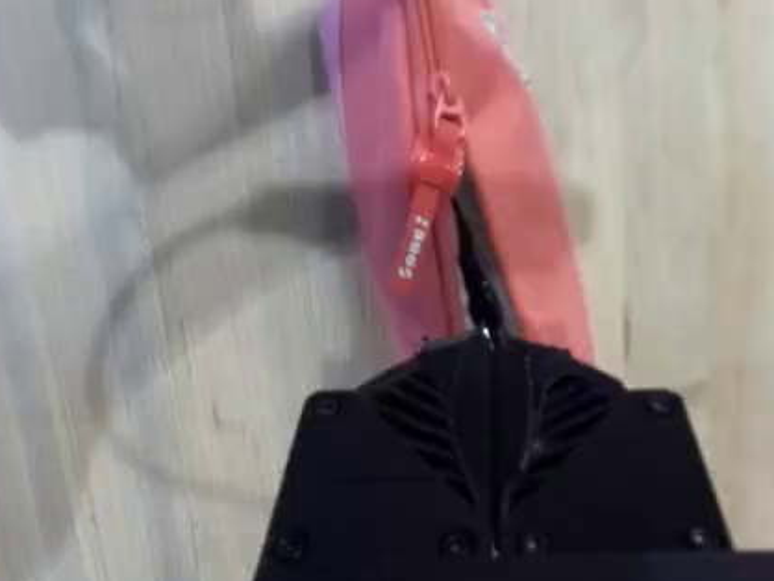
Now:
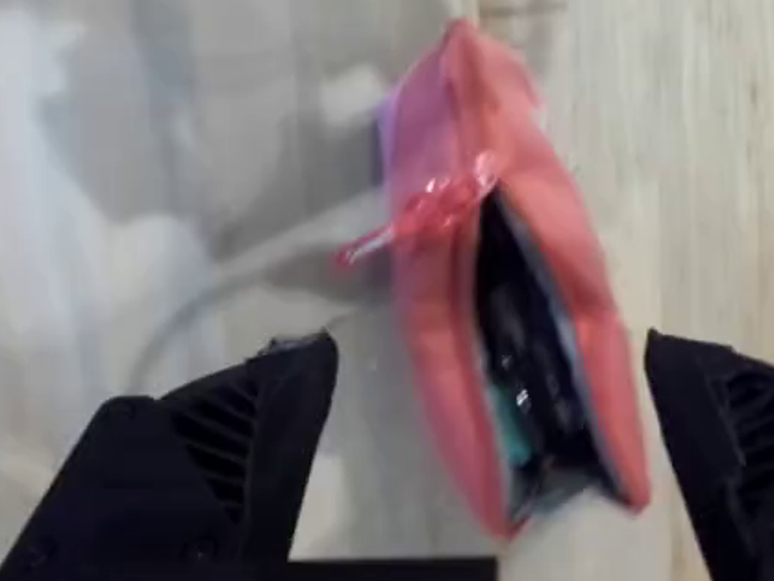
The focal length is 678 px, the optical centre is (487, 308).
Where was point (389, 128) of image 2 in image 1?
[332, 34]
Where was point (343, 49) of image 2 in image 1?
out of view
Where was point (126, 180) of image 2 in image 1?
[34, 91]
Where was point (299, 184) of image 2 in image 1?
[229, 95]
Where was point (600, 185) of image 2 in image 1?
[559, 97]
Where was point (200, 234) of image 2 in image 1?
[121, 151]
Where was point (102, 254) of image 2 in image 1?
[13, 174]
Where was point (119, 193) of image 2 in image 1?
[27, 106]
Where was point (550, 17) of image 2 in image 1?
out of view
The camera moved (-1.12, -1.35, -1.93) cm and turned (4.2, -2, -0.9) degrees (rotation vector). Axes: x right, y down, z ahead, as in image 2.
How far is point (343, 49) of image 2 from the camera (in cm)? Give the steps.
Match in image 1: out of view, so can't triangulate
Depth by eye ≈ 33.0 cm
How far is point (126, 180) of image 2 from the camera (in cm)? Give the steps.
Match in image 1: (34, 91)
Lens distortion: small
Without the rotation = (34, 91) rotated by (-4.2, 2, 0.9) degrees = (79, 142)
Disparity in x = 79 - 126 = -47 px
Pixels from centre = 79 - 487 = -408 px
Depth = (focal length · move right - pixels from centre · move ahead) / disparity = (678 · (-1.12) - (-408) · (-1.93)) / (-47) = (-759.36 - 787.44) / (-47) = -1546.8 / (-47) = 32.9 cm
